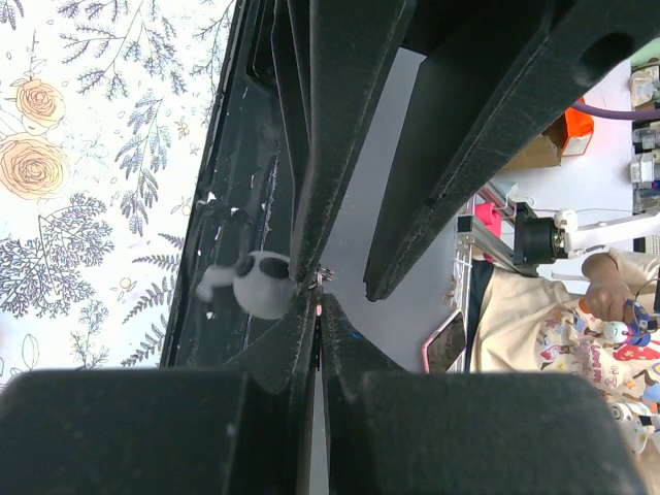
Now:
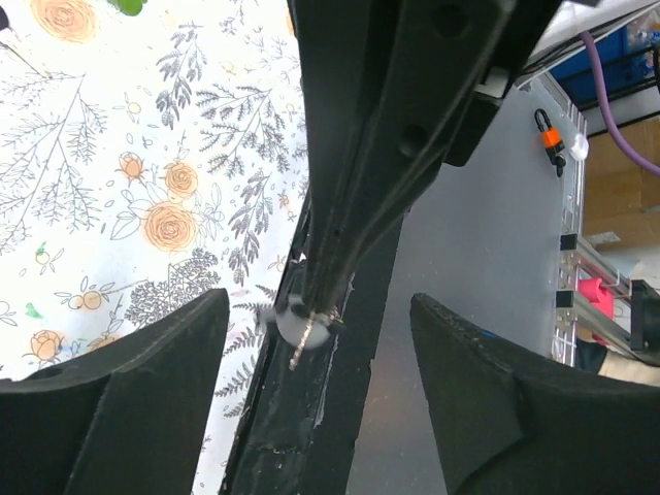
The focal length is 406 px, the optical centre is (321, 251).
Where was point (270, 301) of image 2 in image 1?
[178, 251]
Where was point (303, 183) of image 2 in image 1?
[205, 108]
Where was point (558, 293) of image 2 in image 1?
[459, 218]
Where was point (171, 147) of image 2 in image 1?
[18, 56]
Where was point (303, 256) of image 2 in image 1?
[212, 195]
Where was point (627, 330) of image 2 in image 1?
[511, 248]
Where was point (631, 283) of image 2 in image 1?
[516, 205]
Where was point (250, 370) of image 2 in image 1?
[161, 331]
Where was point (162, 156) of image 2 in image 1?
[6, 67]
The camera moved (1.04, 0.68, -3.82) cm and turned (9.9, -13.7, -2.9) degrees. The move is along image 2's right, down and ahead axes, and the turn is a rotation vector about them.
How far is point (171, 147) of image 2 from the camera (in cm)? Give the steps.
In image 1: (18, 56)
Lens distortion: small
With the camera's turn undone = (18, 56) rotated by (-9.9, 13.7, 2.9) degrees = (168, 145)
Shift in x = 168 − 171 = -3 px, too small to triangulate
Depth ≈ 33.0 cm
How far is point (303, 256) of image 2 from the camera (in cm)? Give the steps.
In image 1: (212, 195)
Lens distortion: small
With the camera's turn undone = (212, 195) rotated by (-9.9, 13.7, 2.9) degrees = (313, 264)
Shift in x = 313 − 303 = 10 px
Pixels from centre = 313 − 321 = -8 px
Depth = (focal length × move right − pixels from centre × move ahead) ÷ shift = (406 × 1.04 − (-8) × (-3.82)) ÷ 10 = (422.24 − 30.56) ÷ 10 = 391.68 ÷ 10 = 39.2 cm
